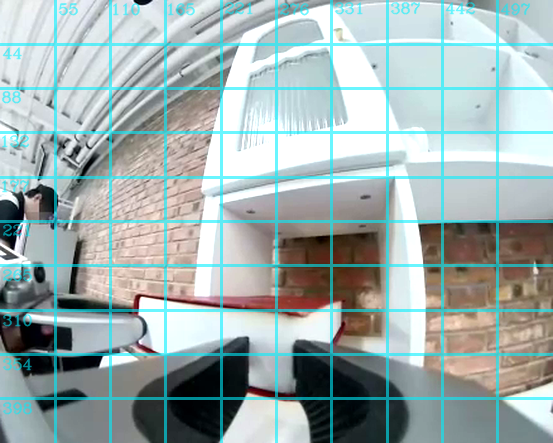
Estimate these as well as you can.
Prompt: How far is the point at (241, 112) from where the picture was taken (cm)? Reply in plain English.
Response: Somewhere near 33.9 cm.

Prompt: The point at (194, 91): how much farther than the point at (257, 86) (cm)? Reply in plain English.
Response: 87.2 cm.

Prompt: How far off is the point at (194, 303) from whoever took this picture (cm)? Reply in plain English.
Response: 11.4 cm from the camera.

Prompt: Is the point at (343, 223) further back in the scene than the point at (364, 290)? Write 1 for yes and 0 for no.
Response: 0

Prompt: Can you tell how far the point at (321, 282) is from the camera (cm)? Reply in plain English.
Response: About 48.0 cm from the camera.

